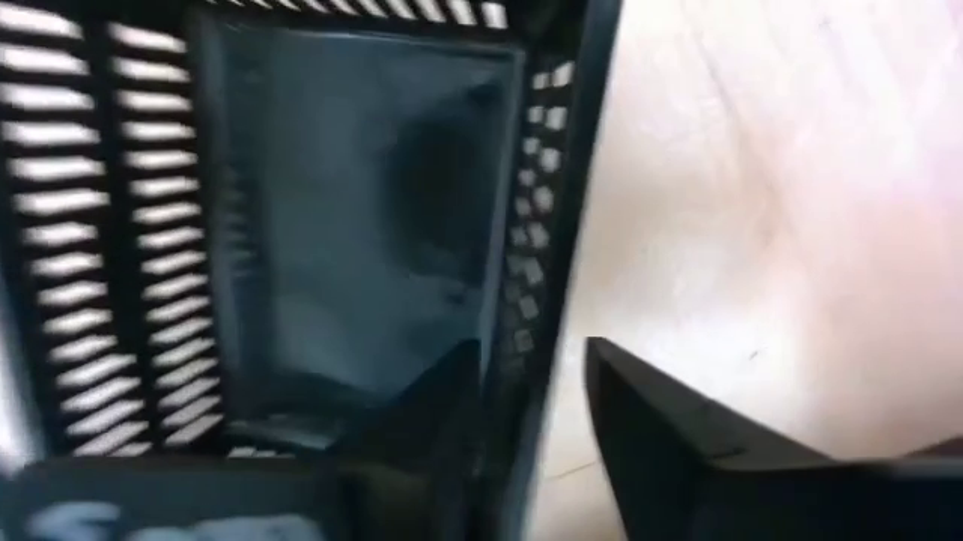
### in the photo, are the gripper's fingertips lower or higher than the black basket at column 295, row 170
lower

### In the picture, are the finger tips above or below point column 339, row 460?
above

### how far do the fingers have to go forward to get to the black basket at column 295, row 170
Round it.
~3 centimeters

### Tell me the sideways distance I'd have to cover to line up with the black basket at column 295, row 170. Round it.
6 centimeters left

